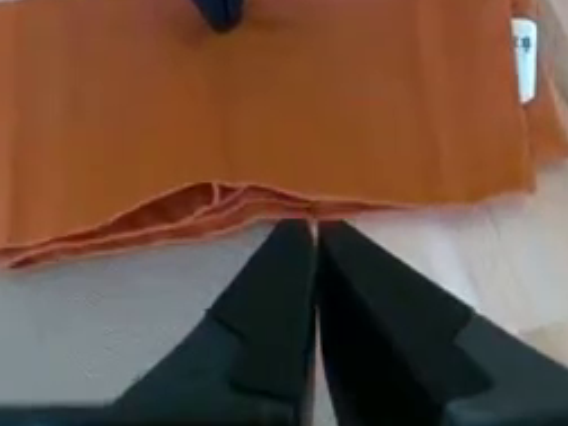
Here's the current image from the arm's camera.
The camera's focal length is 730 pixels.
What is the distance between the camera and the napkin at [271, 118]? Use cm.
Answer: Approx. 29.5 centimetres.
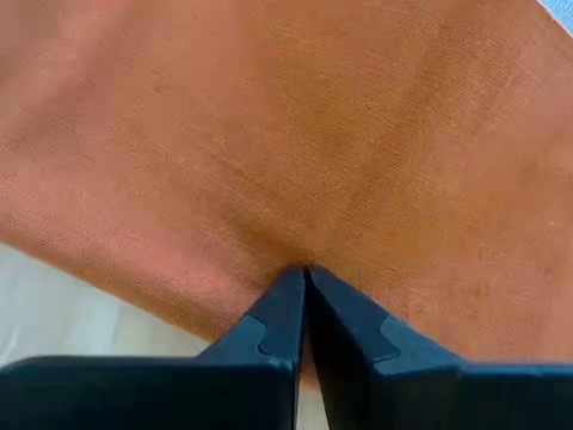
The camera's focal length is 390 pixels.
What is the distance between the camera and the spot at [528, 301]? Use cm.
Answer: Approx. 12.1 centimetres.
